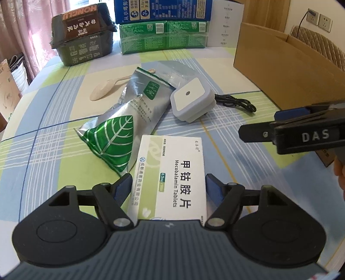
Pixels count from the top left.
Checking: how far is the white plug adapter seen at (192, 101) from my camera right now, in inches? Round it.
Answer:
8 inches
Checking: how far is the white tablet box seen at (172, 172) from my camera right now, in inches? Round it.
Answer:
6 inches
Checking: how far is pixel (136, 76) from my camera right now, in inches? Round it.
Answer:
10 inches
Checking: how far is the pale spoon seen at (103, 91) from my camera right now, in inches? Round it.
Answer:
11 inches
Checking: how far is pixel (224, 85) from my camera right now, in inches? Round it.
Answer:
12 inches
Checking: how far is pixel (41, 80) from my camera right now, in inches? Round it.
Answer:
13 inches
